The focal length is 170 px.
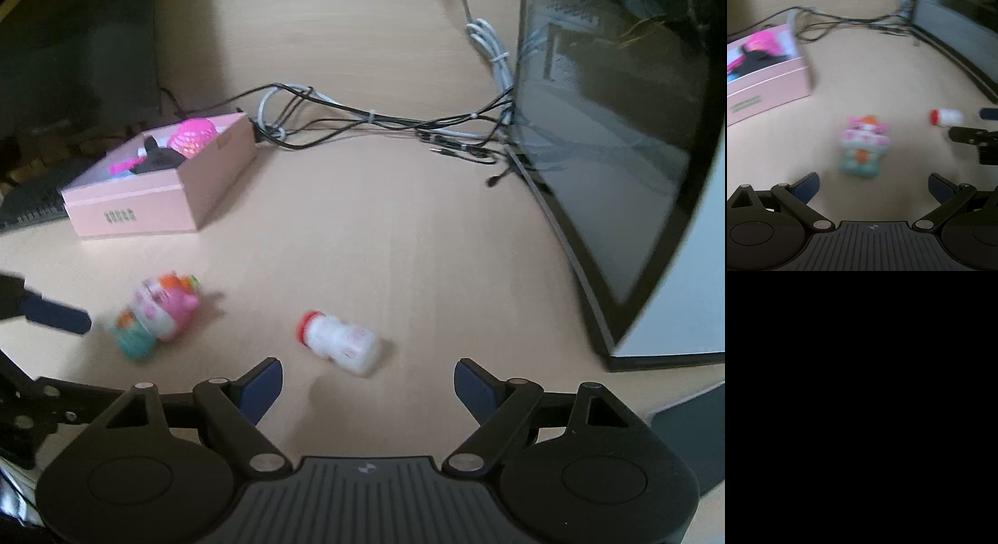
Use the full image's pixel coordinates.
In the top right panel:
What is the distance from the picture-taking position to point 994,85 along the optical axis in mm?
266

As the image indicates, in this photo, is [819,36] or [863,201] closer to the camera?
[863,201]

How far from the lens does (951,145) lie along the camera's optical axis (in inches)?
8.30

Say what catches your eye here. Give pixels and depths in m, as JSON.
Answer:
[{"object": "cat-shaped toy", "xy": [864, 145], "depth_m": 0.165}]

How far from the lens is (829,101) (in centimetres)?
24.5

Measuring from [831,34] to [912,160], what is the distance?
397 mm

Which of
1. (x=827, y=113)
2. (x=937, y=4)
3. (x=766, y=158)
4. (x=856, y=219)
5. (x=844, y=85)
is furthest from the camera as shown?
(x=937, y=4)

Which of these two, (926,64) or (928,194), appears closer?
(928,194)

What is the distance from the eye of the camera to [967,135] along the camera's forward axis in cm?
16.9

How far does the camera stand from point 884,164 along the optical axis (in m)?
0.190

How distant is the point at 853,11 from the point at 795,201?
528 mm

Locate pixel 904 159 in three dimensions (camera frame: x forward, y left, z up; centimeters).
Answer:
(19.5, -4.8, -2.8)

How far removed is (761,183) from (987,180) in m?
0.276

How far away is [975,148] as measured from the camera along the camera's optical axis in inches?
8.26

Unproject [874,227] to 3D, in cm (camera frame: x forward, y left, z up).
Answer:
(6.1, -0.4, -3.6)

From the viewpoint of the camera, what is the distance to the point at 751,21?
0.320 m

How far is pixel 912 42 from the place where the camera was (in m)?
0.411

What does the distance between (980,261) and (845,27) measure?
0.553 m
